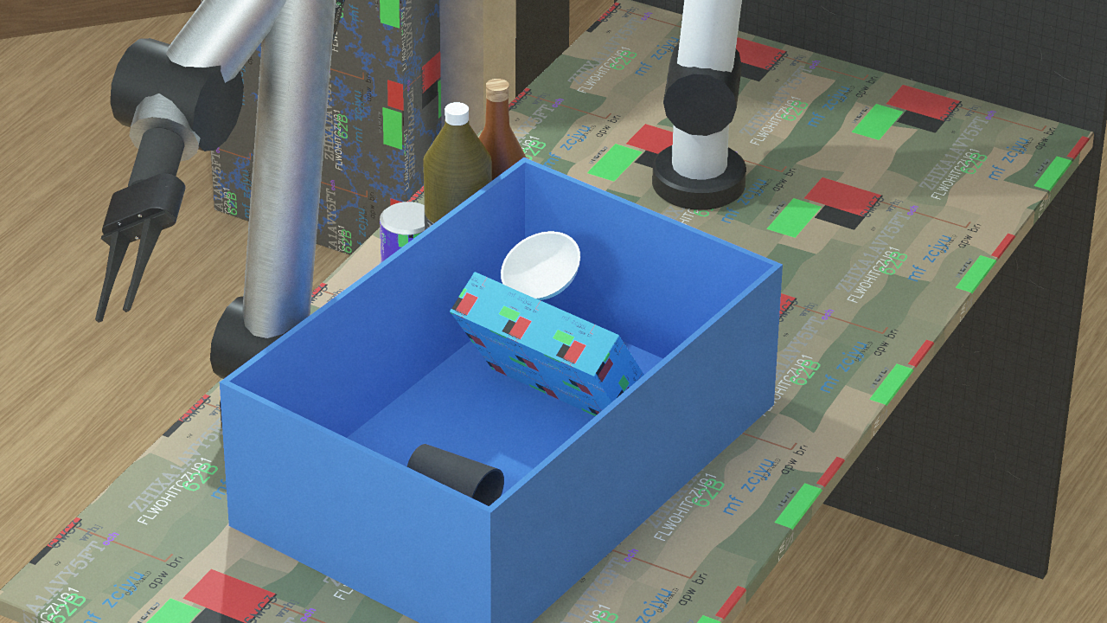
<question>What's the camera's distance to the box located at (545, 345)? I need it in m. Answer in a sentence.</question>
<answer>It's roughly 3.96 meters from the lens.</answer>
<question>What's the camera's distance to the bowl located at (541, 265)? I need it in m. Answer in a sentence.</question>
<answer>It's roughly 4.08 meters from the lens.</answer>
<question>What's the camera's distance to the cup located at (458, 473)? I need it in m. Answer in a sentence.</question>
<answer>It's roughly 3.89 meters from the lens.</answer>
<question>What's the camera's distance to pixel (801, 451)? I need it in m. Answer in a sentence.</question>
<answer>It's roughly 4.04 meters from the lens.</answer>
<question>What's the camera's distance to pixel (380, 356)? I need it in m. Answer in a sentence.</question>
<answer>It's roughly 4.04 meters from the lens.</answer>
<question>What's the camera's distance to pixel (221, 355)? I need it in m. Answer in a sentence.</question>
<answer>It's roughly 3.98 meters from the lens.</answer>
